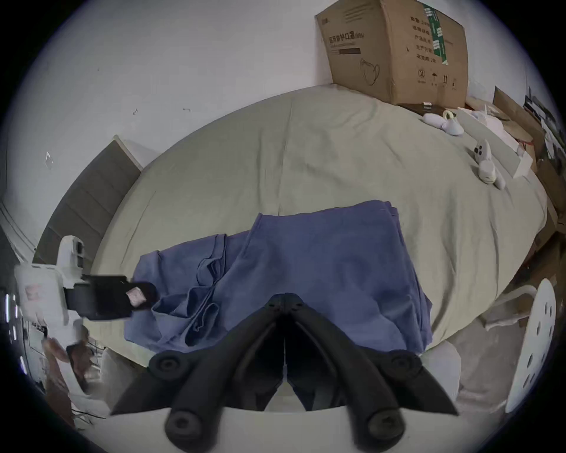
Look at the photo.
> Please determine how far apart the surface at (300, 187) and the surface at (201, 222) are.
190 millimeters
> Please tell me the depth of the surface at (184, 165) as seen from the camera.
I'd say 518 millimeters.
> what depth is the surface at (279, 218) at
Around 217 millimeters.
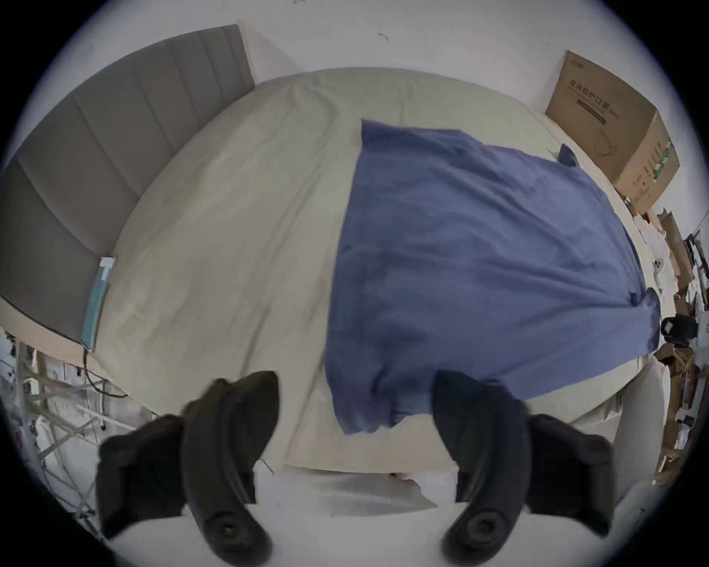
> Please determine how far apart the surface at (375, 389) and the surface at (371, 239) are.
124 millimeters
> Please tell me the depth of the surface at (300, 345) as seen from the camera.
I'd say 151 millimeters.
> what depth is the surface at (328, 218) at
Around 196 millimeters.
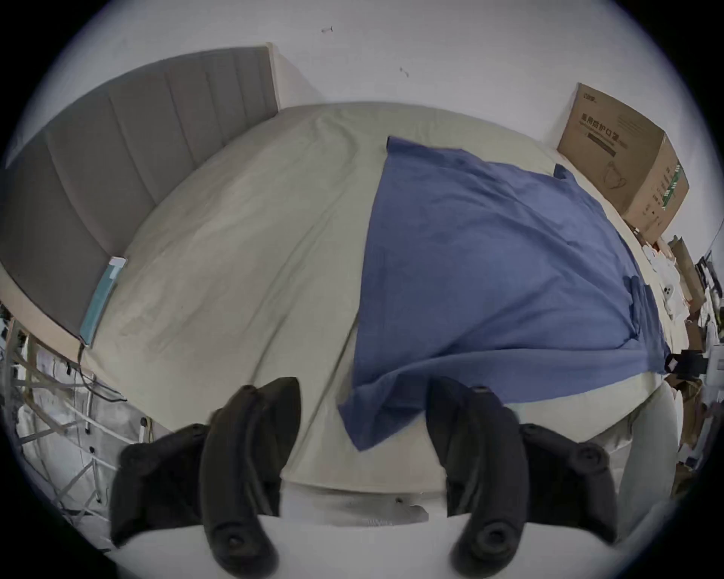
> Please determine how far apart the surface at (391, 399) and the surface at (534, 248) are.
232 millimeters
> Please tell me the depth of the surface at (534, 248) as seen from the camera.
I'd say 199 millimeters.
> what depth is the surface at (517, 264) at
Around 188 millimeters.
